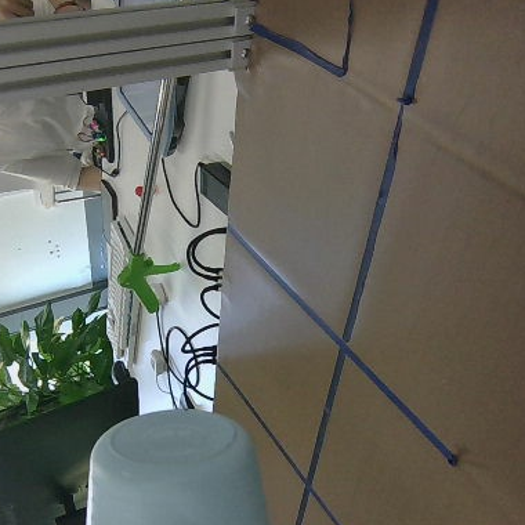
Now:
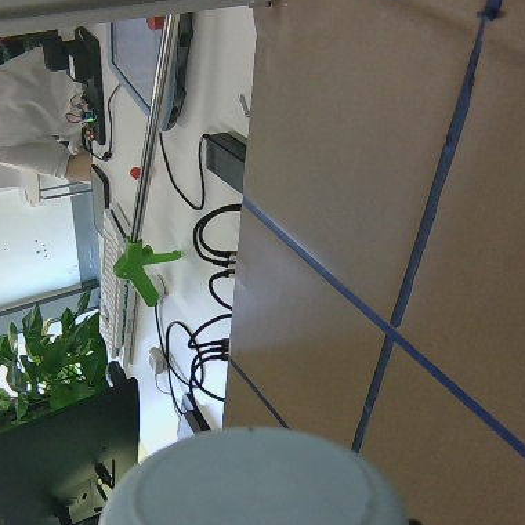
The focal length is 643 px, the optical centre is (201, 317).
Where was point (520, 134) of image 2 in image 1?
[430, 194]
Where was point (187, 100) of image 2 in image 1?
[185, 130]
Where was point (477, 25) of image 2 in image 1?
[398, 107]
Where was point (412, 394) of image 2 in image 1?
[360, 399]
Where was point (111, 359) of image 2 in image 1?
[116, 359]
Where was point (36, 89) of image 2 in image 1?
[52, 106]
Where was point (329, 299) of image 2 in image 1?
[296, 315]
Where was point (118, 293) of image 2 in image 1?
[123, 299]
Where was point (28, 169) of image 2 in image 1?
[43, 180]
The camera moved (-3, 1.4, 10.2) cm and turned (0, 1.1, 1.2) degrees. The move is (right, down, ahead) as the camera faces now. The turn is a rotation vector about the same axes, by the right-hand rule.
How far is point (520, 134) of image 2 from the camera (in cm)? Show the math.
Match in image 1: (430, 194)
Lens distortion: small
With the camera's turn undone = (430, 194) rotated by (0, -1.1, -1.2) degrees = (414, 190)
Disparity in x = 414 - 520 = -106 px
Pixels from centre = 414 - 201 = 213 px
Depth = (focal length * move right - pixels from centre * move ahead) / disparity = (643 * (-3) - 213 * 10.2) / (-106) = (-1929 - 2172.6) / (-106) = -4101.6 / (-106) = 38.7 cm
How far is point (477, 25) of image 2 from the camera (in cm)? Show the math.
Match in image 1: (398, 107)
Lens distortion: small
With the camera's turn undone = (398, 107) rotated by (0, -1.1, -1.2) degrees = (380, 104)
Disparity in x = 380 - 477 = -97 px
Pixels from centre = 380 - 201 = 179 px
Depth = (focal length * move right - pixels from centre * move ahead) / disparity = (643 * (-3) - 179 * 10.2) / (-97) = (-1929 - 1825.8) / (-97) = -3754.8 / (-97) = 38.7 cm
